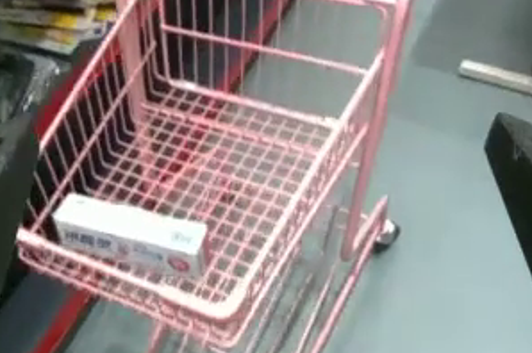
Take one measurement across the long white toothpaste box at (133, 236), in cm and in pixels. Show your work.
Physical size ≈ 18.7 cm
Edge pixels: (54, 218), (204, 253)
Size in pixels = sqrt((204 - 54)^2 + (253 - 218)^2) = 154 px
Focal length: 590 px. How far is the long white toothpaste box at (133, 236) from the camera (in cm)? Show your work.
Depth = focal length * physical size / size in pixels = 590 * 18.7 / 154 = 71.6 cm
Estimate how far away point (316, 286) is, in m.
1.314
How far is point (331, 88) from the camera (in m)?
1.689
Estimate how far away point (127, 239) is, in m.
0.703
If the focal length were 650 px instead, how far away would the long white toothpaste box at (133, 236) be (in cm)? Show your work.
Depth = focal length * physical size / size in pixels = 650 * 18.7 / 154 = 78.9 cm
